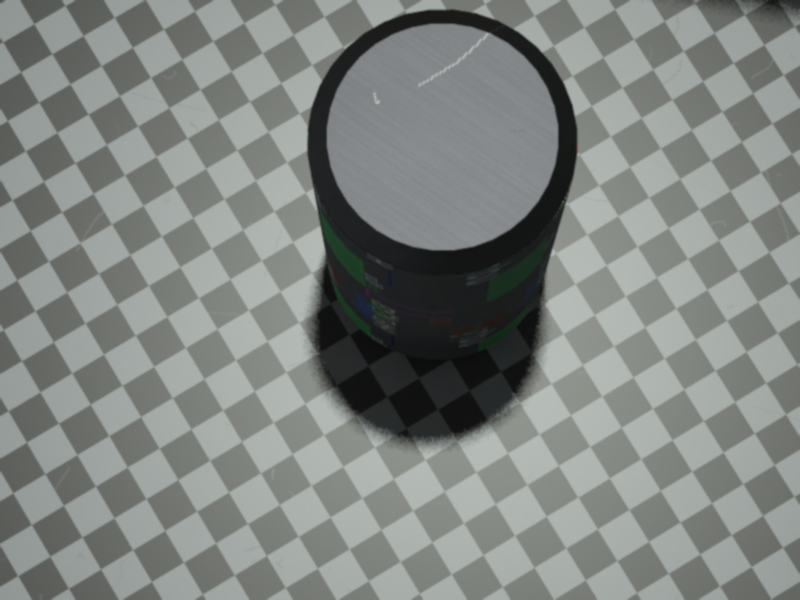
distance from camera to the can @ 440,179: 20.8 inches
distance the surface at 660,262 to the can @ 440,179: 5.7 inches
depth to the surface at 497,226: 20.7 inches
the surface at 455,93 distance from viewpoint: 20.9 inches
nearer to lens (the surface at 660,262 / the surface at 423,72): the surface at 423,72
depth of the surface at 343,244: 21.5 inches
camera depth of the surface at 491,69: 20.9 inches
